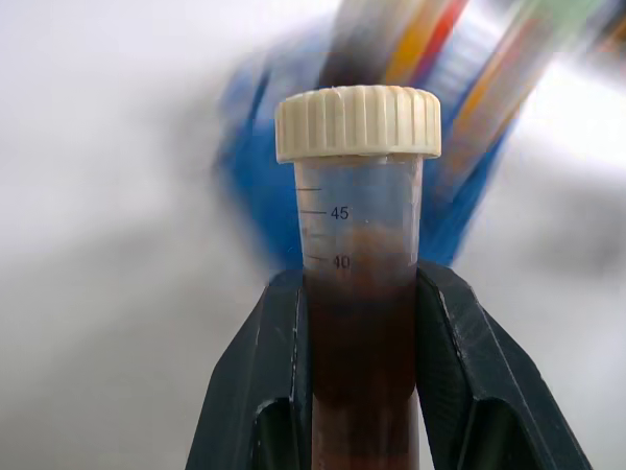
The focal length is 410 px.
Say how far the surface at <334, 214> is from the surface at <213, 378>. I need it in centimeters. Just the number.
3.6
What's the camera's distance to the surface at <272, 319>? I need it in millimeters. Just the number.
73
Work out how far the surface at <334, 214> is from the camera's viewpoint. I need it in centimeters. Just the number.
8.0
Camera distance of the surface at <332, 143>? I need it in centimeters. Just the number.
7.6
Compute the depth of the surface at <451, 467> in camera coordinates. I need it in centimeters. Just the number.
6.6
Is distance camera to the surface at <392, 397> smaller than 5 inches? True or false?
True.
